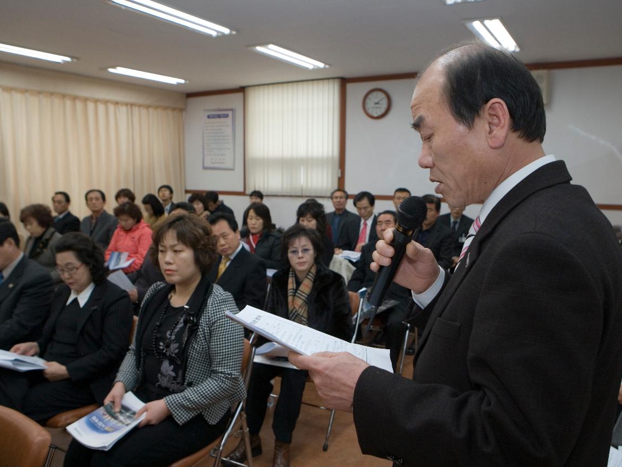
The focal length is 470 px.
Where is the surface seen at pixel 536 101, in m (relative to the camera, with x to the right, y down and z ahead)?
(0.41, -0.24, 0.86)

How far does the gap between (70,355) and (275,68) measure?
5.75 metres

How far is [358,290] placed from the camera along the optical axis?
4498 mm

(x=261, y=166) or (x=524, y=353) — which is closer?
(x=524, y=353)

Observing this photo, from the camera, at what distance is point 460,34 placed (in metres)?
5.28

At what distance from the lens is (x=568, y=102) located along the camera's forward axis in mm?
6711

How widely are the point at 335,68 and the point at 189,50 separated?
2246 millimetres

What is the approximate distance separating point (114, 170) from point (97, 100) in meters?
1.25

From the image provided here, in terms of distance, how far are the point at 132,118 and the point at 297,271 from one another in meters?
6.97

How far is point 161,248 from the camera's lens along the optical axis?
2.34 meters

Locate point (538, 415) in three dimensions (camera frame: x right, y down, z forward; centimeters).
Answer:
(32, 26, 68)

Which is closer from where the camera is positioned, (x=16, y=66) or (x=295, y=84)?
(x=16, y=66)

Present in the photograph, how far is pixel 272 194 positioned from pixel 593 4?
18.9 feet

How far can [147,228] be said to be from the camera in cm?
529

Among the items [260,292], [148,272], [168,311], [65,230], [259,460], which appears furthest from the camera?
[65,230]

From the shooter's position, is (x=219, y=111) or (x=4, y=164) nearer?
(x=4, y=164)

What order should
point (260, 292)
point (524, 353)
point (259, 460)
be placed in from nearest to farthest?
point (524, 353) < point (259, 460) < point (260, 292)

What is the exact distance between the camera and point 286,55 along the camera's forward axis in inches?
254

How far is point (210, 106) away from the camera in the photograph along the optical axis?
9.49 m

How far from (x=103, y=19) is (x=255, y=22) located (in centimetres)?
156

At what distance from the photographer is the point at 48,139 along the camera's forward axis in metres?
7.70

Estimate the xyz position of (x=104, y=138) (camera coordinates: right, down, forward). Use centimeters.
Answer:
(-372, -170, 847)

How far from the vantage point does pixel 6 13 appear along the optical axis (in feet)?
15.4
